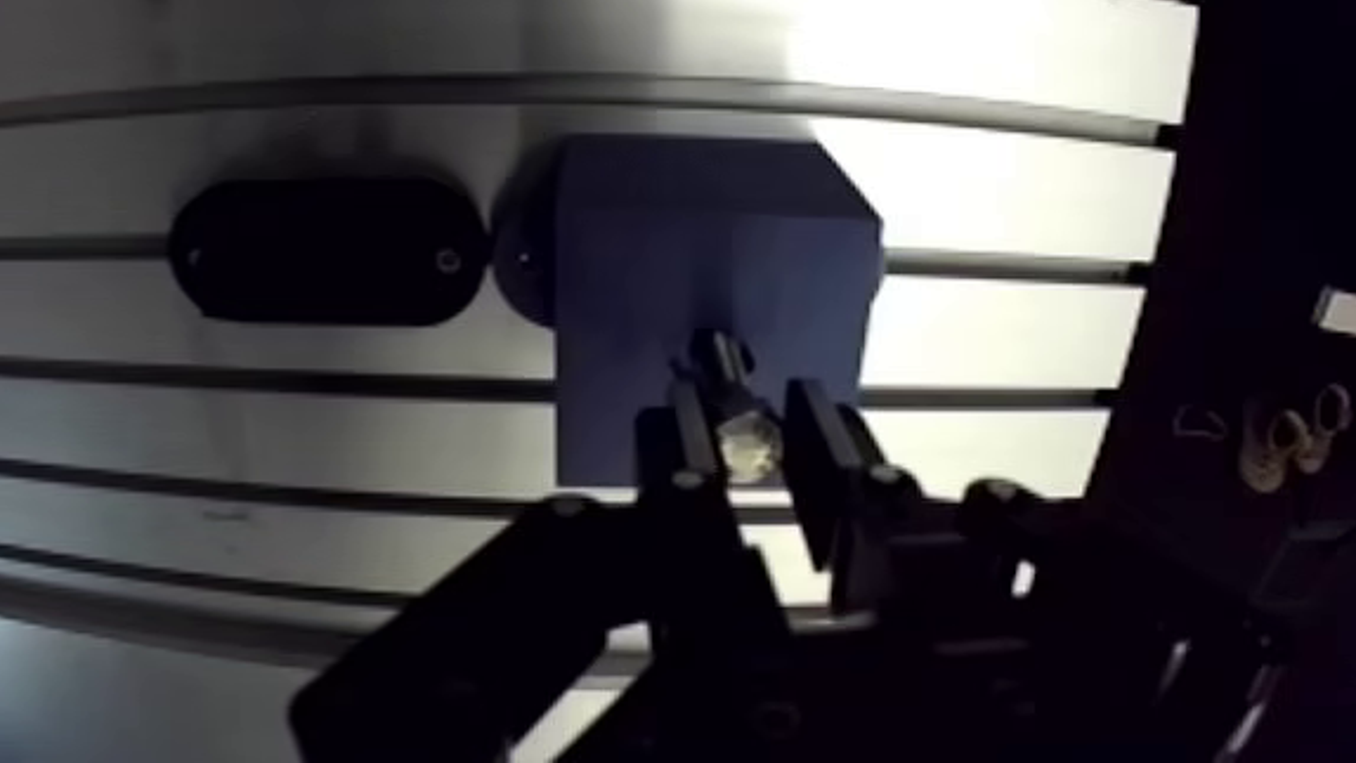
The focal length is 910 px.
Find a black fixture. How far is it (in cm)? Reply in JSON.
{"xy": [327, 253], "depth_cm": 26.4}
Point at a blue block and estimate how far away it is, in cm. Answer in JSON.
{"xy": [712, 289], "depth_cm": 20.5}
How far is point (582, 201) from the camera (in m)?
0.202
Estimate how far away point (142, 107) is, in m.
0.264
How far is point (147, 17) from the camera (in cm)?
24.5
